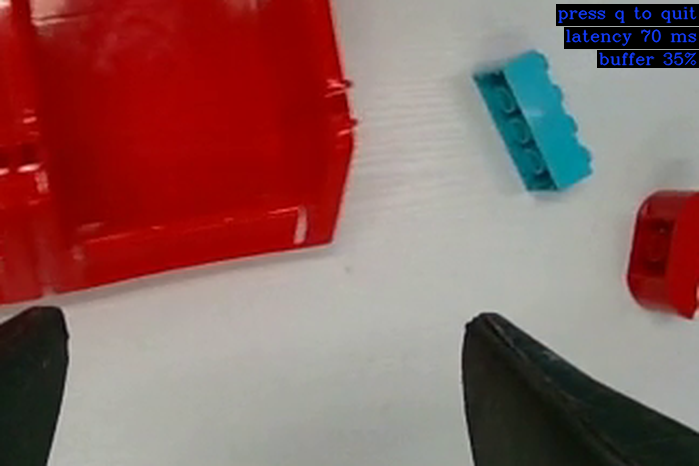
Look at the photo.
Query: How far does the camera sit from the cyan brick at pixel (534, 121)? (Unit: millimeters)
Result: 375 mm
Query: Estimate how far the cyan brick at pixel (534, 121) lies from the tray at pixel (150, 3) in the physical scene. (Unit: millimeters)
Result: 177 mm
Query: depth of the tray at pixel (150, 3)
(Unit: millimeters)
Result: 364 mm
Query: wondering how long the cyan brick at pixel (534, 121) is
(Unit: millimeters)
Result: 63 mm
